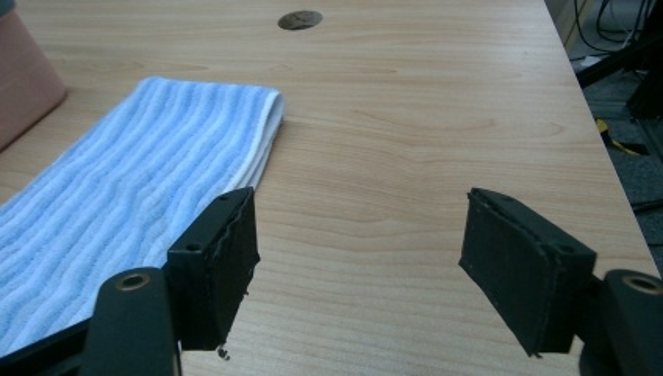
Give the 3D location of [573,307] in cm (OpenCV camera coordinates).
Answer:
(4.7, 2.4, 6.6)

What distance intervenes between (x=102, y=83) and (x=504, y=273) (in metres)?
0.370

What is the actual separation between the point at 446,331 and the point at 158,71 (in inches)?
12.95

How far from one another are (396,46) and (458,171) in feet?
0.524

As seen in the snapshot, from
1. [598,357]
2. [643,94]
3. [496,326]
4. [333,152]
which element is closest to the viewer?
[598,357]

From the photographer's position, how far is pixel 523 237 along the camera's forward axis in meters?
0.072

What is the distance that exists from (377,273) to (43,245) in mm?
173

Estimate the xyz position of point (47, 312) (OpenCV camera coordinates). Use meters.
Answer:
(-0.127, 0.056, 0.151)

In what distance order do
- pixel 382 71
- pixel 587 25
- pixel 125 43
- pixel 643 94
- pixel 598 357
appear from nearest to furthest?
1. pixel 598 357
2. pixel 382 71
3. pixel 125 43
4. pixel 643 94
5. pixel 587 25

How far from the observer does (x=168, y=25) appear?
39.4 cm

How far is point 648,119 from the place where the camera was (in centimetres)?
103.6

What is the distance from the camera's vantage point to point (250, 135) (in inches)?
8.64

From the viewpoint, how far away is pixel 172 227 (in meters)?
0.174

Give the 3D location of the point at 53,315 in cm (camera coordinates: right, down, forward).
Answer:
(-12.3, 5.7, 14.9)

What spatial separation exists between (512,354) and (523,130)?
5.68 inches

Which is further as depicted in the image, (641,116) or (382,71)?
(641,116)

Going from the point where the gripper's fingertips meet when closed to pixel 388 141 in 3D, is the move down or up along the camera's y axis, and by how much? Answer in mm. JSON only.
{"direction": "up", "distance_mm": 37}

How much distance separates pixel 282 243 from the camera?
183 millimetres

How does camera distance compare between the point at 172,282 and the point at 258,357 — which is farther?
the point at 258,357

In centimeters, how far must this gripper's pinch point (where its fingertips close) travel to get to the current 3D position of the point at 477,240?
3.8

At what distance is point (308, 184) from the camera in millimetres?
209

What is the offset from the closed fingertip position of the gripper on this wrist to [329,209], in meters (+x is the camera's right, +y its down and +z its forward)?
(-0.010, 0.006, 0.083)

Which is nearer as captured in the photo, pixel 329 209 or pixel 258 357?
pixel 258 357

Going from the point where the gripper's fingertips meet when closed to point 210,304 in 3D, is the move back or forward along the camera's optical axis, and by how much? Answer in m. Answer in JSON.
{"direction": "back", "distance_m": 0.045}

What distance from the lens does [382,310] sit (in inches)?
6.09

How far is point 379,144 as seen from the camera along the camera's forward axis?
0.226 metres

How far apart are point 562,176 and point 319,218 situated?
142 mm
